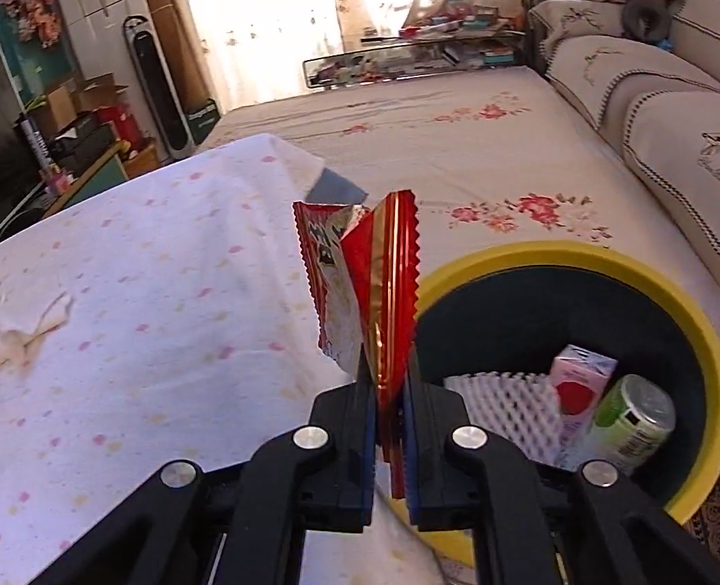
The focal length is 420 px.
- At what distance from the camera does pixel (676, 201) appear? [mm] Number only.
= 823
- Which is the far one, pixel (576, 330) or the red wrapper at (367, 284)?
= pixel (576, 330)
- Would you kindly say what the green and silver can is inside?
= The round container with a yellow rim
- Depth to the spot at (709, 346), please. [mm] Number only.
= 192
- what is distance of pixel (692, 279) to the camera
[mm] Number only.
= 756
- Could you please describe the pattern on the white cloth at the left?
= It is scattered with small pink and yellowish marks.
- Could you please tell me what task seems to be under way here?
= Putting rubbish in a bin
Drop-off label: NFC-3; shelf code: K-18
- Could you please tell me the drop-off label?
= NFC-3
